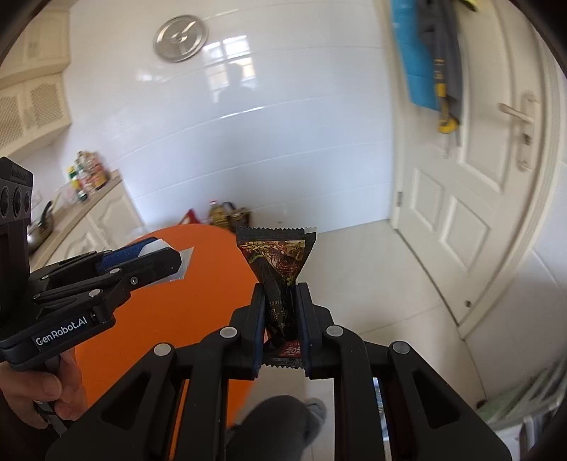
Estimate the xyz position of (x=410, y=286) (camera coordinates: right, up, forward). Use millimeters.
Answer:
(741, -297, 1028)

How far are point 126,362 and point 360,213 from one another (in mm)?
1510

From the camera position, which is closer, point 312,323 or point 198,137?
point 312,323

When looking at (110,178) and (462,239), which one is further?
(110,178)

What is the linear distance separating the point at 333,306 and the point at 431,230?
2.215ft

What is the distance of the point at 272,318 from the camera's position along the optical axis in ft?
0.324

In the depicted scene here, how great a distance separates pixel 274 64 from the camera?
866 mm

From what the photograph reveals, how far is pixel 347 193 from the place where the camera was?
4.445 feet

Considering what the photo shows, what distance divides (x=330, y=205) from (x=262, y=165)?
518 millimetres

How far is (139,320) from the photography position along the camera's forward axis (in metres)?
0.315

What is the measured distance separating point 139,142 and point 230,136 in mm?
571

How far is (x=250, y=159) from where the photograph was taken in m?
1.175

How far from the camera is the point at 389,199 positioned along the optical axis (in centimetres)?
140.3

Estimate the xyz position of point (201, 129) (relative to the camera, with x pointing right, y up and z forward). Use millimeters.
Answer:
(-422, 565, 1046)

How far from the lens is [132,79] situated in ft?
2.578

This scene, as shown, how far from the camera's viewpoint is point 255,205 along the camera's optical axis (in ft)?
4.428

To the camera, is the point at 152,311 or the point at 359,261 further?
the point at 359,261

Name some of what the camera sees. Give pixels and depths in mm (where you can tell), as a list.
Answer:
- dark snack wrapper (276, 258): 108 mm
- pan (40, 233)
